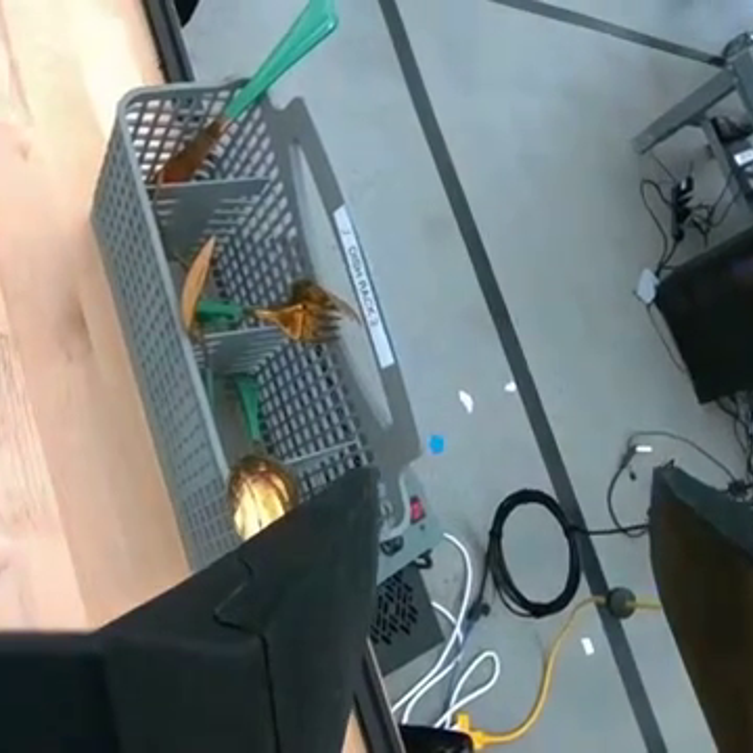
* **EE-frame delta to the green handle located at (302, 40) (cm):** 10.5 to the left, 10.9 up and 38.8 forward
